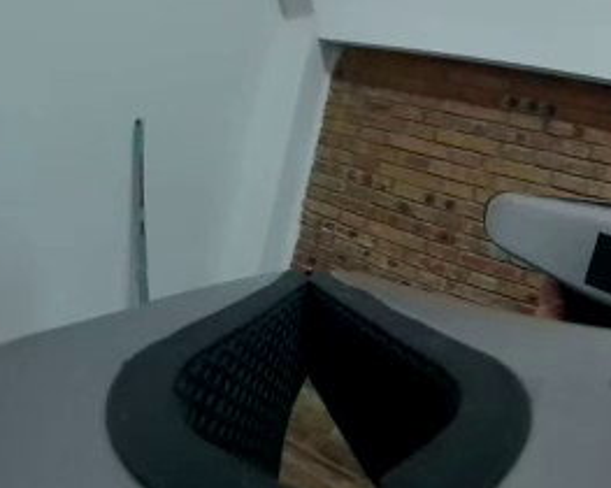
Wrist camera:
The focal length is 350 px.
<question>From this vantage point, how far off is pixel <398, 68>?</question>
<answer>1.140 m, roughly.</answer>
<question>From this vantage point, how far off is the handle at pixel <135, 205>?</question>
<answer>0.956 m, roughly.</answer>
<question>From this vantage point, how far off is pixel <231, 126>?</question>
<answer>1.145 m, roughly.</answer>
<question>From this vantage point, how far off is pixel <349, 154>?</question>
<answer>1.308 m, roughly.</answer>
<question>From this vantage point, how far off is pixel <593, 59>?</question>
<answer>0.764 m, roughly.</answer>
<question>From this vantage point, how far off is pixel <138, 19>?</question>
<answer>0.679 m, roughly.</answer>
